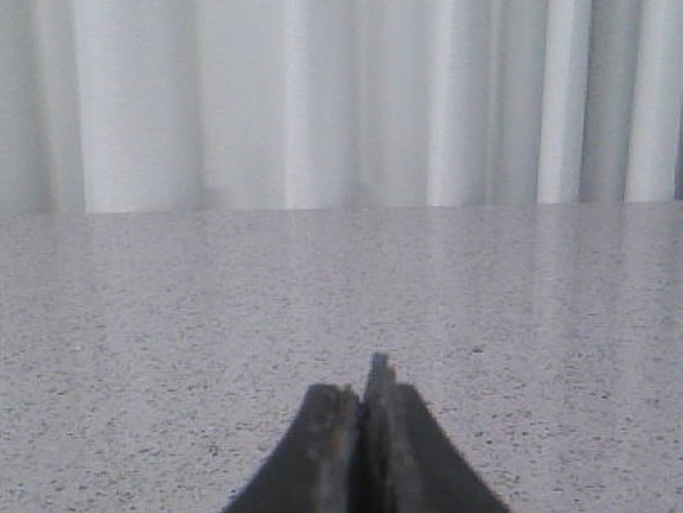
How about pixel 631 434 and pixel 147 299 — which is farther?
pixel 147 299

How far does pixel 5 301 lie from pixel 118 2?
298 mm

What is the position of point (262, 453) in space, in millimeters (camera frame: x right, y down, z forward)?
(-32, 81, 341)

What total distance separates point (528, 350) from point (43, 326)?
27.8cm

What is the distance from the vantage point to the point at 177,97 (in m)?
0.74

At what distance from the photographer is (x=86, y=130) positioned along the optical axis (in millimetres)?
738

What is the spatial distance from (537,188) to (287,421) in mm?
482

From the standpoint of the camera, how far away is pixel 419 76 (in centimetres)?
74.7

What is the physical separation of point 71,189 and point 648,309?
1.716 ft

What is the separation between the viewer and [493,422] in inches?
14.21

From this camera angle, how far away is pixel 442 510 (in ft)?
0.27

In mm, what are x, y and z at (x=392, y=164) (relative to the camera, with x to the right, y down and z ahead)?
(48, -87, 778)

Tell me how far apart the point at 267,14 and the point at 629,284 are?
38.8 cm

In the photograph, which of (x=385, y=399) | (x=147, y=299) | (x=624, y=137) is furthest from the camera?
(x=624, y=137)

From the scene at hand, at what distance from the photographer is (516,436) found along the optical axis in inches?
13.74

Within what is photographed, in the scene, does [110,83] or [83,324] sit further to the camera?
[110,83]

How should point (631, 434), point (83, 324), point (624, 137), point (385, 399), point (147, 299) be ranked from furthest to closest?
1. point (624, 137)
2. point (147, 299)
3. point (83, 324)
4. point (631, 434)
5. point (385, 399)

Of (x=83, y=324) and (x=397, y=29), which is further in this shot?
(x=397, y=29)

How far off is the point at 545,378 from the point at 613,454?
0.244 feet

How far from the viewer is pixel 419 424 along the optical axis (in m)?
0.10

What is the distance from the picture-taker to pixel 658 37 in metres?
0.73

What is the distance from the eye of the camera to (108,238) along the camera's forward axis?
0.68m

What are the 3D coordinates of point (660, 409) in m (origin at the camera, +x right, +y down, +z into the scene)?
(0.143, 0.068, 0.368)
